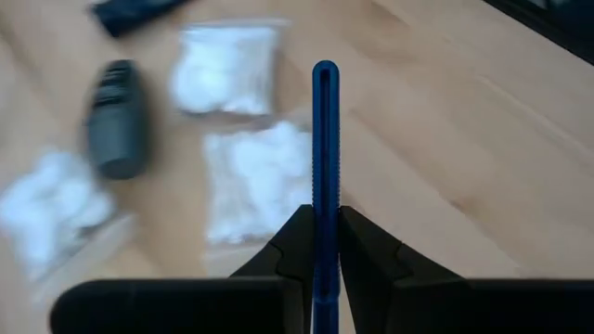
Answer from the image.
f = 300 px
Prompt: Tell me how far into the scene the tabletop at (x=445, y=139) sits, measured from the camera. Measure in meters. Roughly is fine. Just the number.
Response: 0.22

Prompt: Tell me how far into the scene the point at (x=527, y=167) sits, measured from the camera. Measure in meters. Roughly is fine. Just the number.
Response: 0.20

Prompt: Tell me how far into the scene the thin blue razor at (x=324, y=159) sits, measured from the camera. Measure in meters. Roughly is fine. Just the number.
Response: 0.10

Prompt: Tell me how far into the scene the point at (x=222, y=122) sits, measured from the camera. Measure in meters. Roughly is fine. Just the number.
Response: 0.24

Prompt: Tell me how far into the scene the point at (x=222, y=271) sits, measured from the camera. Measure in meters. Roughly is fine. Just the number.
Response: 0.21

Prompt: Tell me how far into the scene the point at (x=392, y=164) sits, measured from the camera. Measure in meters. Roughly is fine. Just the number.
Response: 0.22

